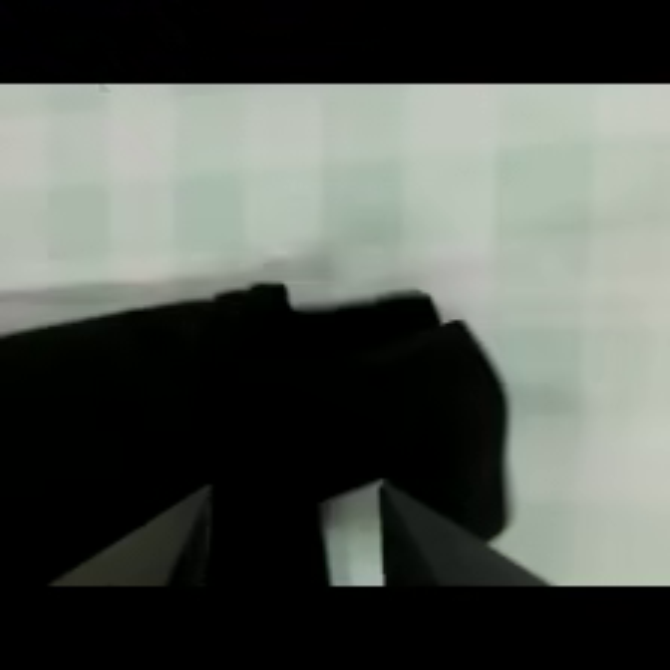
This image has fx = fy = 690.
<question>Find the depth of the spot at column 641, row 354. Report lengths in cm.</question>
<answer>Roughly 29 cm.</answer>
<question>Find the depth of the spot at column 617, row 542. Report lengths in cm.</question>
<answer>Roughly 30 cm.</answer>
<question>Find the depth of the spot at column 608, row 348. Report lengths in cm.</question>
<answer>Roughly 30 cm.</answer>
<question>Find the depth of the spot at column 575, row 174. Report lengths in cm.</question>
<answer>Roughly 29 cm.</answer>
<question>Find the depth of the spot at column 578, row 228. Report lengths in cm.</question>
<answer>Roughly 29 cm.</answer>
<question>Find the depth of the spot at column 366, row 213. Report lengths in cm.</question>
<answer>Roughly 32 cm.</answer>
